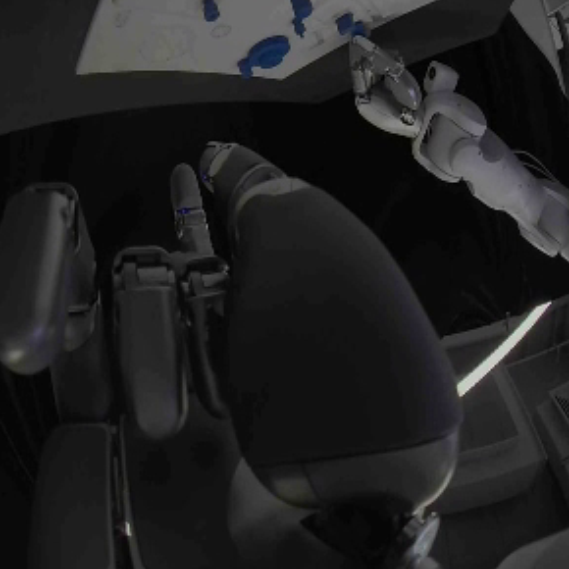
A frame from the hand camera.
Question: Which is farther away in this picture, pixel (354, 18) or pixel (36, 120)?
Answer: Pixel (354, 18).

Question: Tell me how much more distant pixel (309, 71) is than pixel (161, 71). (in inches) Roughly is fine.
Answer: 7 inches.

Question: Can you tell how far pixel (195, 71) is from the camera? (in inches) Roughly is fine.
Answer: 12 inches.

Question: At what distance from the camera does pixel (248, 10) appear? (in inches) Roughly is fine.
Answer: 7 inches.

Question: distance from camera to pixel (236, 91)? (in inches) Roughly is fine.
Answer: 17 inches.

